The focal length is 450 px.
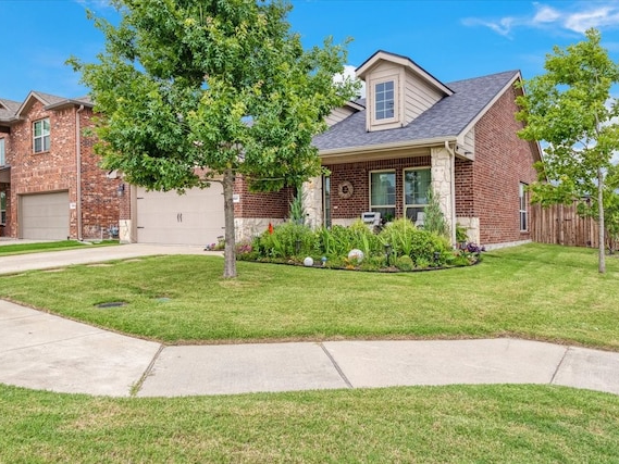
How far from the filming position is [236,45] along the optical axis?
270 inches

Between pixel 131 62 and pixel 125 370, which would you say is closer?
pixel 125 370

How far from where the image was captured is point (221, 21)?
287 inches

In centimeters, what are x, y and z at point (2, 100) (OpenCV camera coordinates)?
(-1695, -728, 2530)

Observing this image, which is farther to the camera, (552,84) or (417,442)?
(552,84)

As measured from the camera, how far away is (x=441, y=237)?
10454mm

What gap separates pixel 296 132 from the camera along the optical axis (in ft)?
23.2

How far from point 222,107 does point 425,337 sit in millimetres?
4301

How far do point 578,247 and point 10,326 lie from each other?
55.4ft

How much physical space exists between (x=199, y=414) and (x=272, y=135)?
191 inches

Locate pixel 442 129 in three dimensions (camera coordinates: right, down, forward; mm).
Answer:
(3519, -2708, 11834)

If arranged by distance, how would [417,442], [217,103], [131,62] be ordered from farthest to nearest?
[131,62]
[217,103]
[417,442]

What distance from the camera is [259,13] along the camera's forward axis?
7.89m

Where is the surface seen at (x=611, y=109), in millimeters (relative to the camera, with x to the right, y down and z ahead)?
(6367, -2587, 9321)

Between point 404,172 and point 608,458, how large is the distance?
37.5 feet

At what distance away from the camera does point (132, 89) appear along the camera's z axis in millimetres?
7197

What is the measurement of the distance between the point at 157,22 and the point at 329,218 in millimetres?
8793

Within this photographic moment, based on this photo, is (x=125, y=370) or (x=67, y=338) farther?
(x=67, y=338)

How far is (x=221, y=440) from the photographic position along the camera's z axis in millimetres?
2575

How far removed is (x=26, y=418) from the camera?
113 inches

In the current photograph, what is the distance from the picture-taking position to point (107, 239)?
66.8 ft

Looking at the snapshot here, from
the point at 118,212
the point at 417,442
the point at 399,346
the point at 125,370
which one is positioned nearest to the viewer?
the point at 417,442

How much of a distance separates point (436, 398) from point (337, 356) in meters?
1.27
